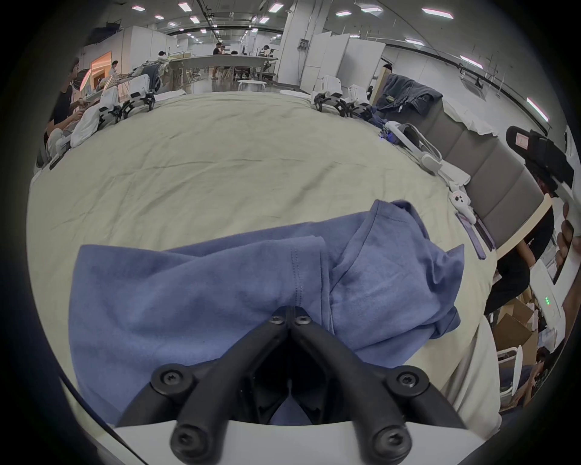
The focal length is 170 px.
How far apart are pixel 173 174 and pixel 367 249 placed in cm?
26.0

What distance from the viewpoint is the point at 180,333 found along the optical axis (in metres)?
0.086

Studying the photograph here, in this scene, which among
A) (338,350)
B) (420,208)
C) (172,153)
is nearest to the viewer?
(338,350)

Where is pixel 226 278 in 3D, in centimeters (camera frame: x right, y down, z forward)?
(-4.1, 3.0, 10.3)

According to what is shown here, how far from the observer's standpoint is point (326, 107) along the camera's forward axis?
2.248 feet

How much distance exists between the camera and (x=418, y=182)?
389 millimetres

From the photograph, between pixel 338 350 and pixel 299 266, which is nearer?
pixel 338 350

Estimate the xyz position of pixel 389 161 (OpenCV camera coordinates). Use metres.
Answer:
(0.284, -0.206, 0.414)

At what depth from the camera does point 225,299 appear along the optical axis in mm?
99

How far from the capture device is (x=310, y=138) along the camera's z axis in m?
0.363

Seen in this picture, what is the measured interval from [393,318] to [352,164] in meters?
0.306

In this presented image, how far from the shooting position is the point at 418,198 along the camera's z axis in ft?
1.068

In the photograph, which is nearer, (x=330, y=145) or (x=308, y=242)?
(x=308, y=242)

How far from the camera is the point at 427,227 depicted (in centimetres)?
26.7

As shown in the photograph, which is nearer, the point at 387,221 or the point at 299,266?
the point at 299,266

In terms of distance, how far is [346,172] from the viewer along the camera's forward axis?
0.966 feet

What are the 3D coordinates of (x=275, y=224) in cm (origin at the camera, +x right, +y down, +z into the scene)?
(-1.6, -0.9, 18.4)

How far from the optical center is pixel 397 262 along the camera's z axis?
12.7 cm

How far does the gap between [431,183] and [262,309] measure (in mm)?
619

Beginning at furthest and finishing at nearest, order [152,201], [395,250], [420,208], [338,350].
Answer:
[420,208] → [152,201] → [395,250] → [338,350]

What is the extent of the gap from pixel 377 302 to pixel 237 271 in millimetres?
100

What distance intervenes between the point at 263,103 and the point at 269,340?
713mm

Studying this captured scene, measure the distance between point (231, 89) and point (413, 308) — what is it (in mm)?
4901
